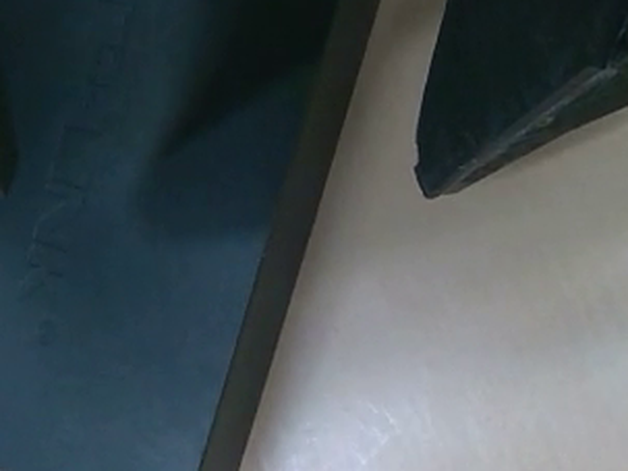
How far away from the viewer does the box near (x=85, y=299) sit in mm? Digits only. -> 170
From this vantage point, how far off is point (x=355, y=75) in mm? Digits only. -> 179
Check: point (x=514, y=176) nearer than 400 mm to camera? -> Yep
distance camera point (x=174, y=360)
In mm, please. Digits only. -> 163
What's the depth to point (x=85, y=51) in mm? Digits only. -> 171
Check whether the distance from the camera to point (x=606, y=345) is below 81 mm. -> Nope
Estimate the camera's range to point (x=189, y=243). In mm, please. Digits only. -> 163
